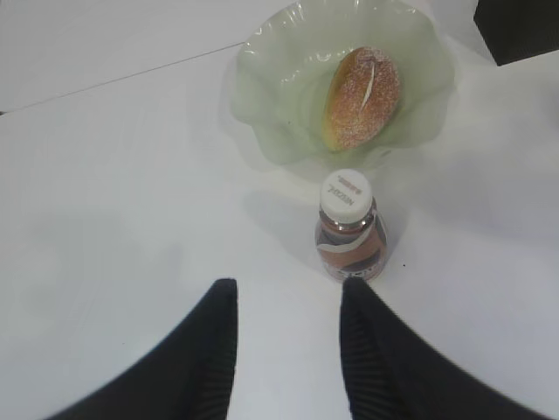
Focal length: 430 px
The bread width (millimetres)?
~66 millimeters.
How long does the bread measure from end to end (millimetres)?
~101 millimeters.
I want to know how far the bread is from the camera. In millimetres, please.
~402 millimeters.
